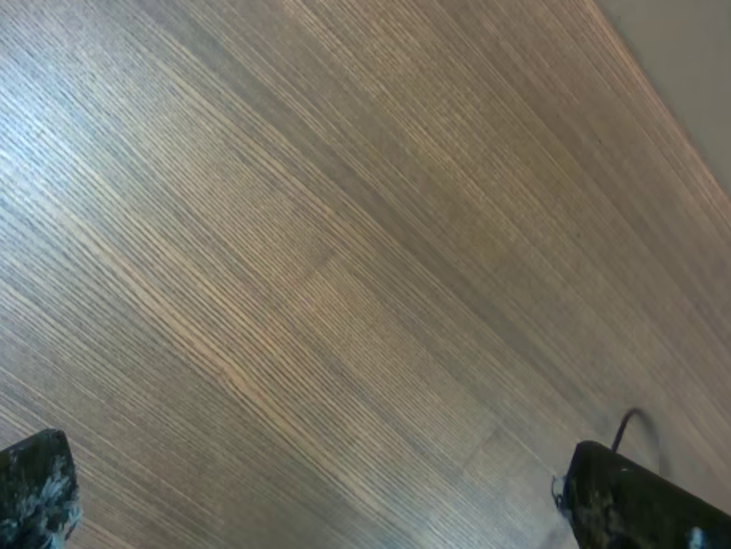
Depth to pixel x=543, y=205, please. Approximately 377 millimetres
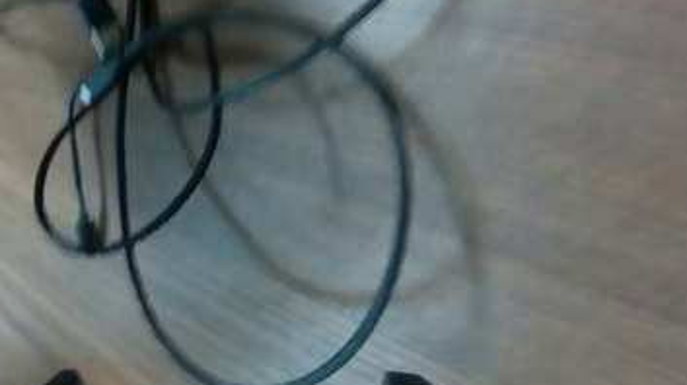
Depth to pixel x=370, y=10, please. Approximately 205 millimetres
